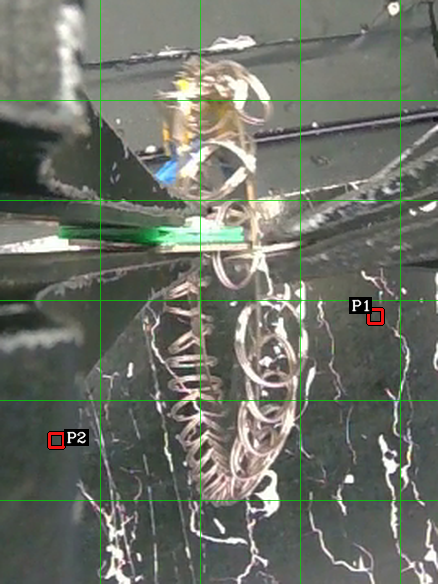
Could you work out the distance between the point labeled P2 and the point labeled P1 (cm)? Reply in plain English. Between the point labeled P2 and the point labeled P1, the distance is 41.7 centimeters.
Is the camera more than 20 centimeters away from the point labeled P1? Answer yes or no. yes
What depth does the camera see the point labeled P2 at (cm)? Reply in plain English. The point labeled P2 sits 3.5 centimeters from the camera.
